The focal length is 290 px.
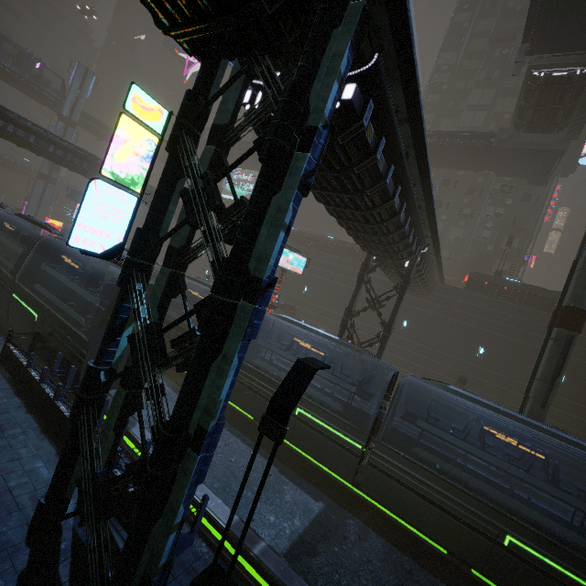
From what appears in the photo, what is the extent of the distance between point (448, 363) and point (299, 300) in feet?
54.1

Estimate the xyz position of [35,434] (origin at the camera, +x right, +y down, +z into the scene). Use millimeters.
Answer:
(-7574, 4157, 8609)

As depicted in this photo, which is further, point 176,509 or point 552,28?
point 552,28

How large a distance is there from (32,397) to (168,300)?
7.24 m

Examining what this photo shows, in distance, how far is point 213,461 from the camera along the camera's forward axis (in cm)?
1193

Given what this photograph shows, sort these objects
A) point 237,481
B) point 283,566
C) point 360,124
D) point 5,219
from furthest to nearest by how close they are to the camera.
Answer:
1. point 5,219
2. point 237,481
3. point 283,566
4. point 360,124

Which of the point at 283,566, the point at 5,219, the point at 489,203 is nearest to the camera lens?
the point at 283,566

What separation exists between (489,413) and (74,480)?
28412mm

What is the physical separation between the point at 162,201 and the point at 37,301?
11790 millimetres

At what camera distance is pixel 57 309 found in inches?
540

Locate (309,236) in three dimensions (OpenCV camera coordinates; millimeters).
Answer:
(2092, -6955, 36188)

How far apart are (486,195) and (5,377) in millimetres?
44618

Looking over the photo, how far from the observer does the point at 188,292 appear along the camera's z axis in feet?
63.0

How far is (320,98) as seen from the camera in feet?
18.0

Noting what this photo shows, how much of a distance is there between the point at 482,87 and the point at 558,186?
2603 cm

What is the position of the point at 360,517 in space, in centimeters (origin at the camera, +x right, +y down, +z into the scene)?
(271, 904, 1179)

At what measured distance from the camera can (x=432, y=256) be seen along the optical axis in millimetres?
20438

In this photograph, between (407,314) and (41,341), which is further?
(407,314)

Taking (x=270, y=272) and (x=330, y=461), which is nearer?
(x=270, y=272)

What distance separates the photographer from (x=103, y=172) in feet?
17.3

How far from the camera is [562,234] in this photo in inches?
2822

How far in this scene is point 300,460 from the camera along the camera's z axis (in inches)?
564

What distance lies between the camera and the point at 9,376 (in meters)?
10.8
